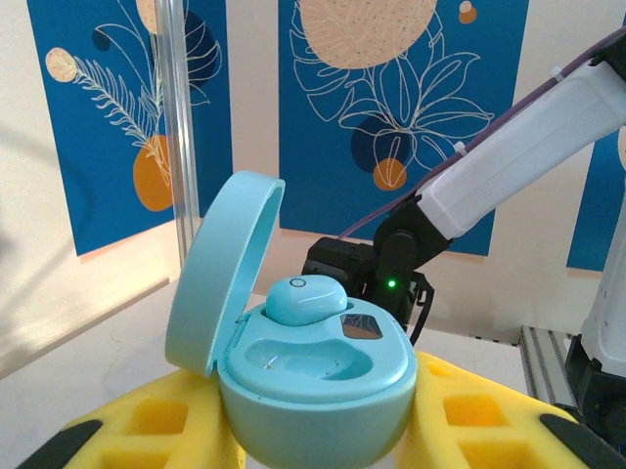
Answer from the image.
Is the earbud or is the light blue charging case the farther one from the camera?
(A) the light blue charging case (B) the earbud
(B) the earbud

Work out how far the light blue charging case seen at [318, 393] is from the earbud seen at [303, 300].
(A) 3 centimeters (B) 10 centimeters (C) 5 centimeters
(A) 3 centimeters

How long is the earbud from one end to the other?
(A) 4 centimeters (B) 7 centimeters (C) 2 centimeters (D) 13 centimeters
(C) 2 centimeters

